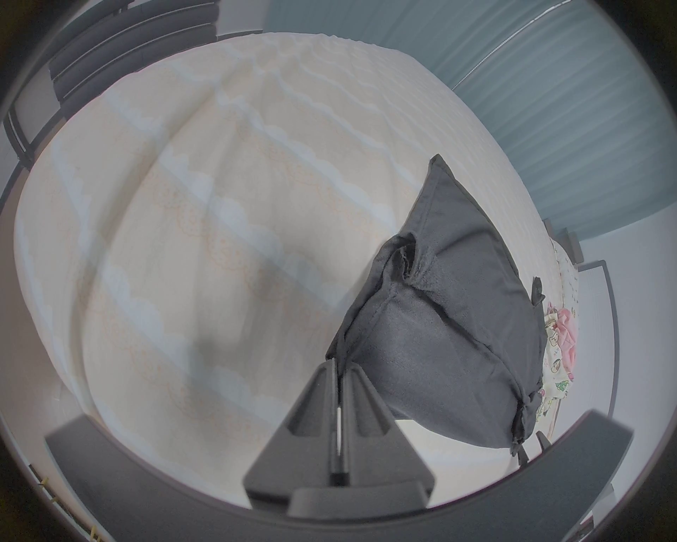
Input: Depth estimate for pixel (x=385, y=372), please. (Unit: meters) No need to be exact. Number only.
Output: 0.11
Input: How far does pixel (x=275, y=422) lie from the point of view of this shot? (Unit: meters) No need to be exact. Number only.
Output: 0.08
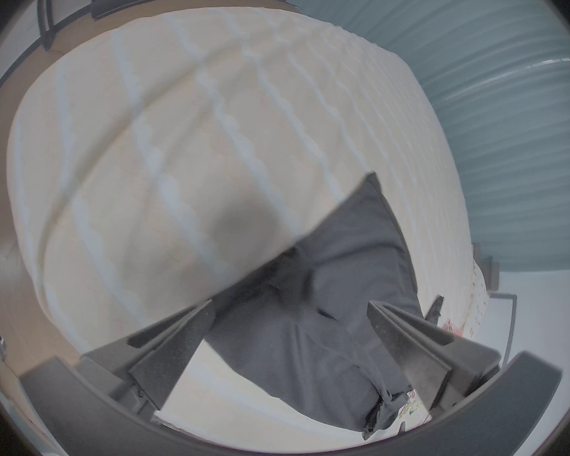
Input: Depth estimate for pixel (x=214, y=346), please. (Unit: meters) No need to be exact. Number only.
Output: 0.12
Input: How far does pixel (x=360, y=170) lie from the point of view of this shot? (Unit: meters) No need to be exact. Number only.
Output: 0.22
